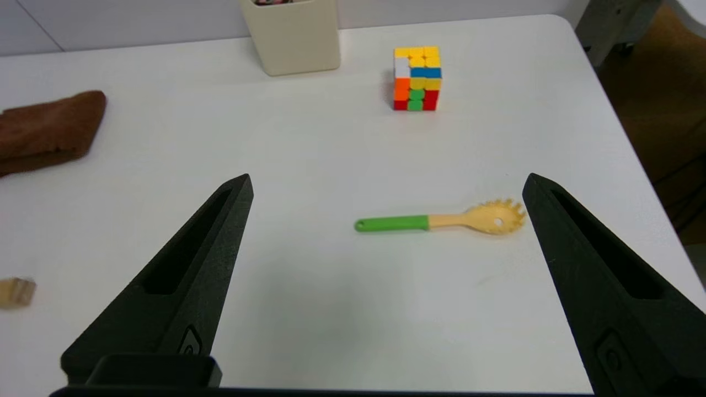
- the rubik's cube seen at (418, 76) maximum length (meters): 0.08
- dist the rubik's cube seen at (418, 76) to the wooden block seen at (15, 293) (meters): 0.49
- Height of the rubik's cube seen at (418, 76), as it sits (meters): 0.06
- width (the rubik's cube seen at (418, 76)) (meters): 0.05
